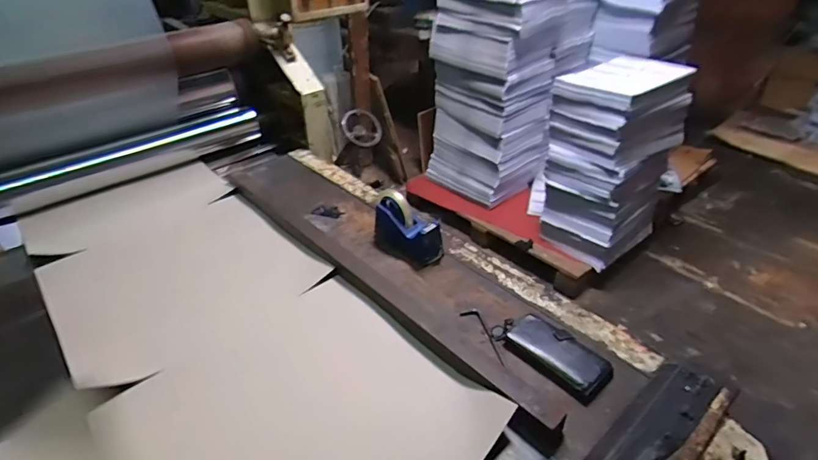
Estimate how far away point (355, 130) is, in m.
1.37
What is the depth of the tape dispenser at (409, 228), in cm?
95.4
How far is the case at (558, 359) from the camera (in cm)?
73.2
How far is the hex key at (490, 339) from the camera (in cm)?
78.3
